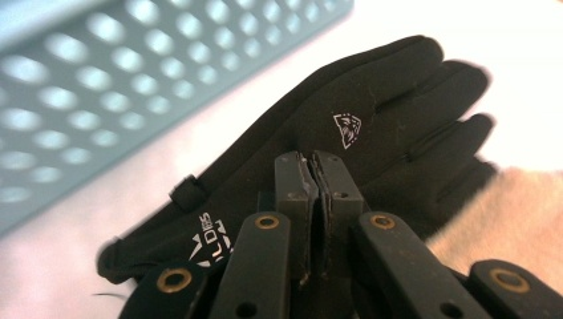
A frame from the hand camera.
Is it point (352, 39) or point (49, 56) that's closer to the camera?
Point (49, 56).

Looking at this photo, what's the depth of point (45, 243) in mm?
Roughly 140mm.

How far off is point (89, 59) from whoever took this picture in mm?
Roughly 109mm.

Find the real distance, not the image one, between point (352, 39) and point (89, 59). Use mm.
Roughly 149mm.

depth from camera for point (93, 204)
Use mm.
Roughly 147mm.

